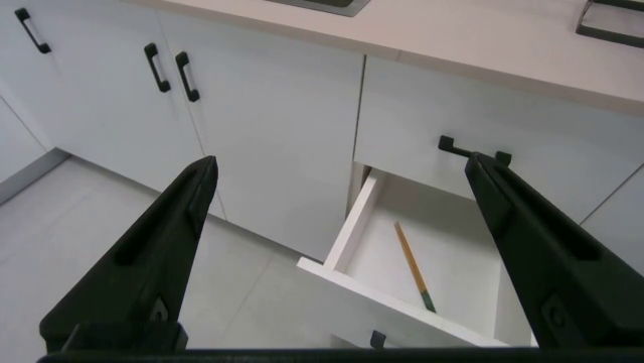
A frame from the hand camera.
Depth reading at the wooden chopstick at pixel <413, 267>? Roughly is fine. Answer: Around 66 centimetres.
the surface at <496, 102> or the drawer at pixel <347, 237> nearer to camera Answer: The surface at <496, 102> is the nearer one.
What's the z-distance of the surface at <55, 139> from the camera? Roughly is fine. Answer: Roughly 113 centimetres.
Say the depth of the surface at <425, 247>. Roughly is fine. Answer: That's 70 centimetres.
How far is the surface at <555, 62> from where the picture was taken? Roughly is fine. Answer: The camera is 41 centimetres from the surface at <555, 62>.
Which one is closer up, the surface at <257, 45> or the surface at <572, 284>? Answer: The nearer one is the surface at <572, 284>.
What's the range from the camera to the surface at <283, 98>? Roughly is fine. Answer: That's 58 centimetres.
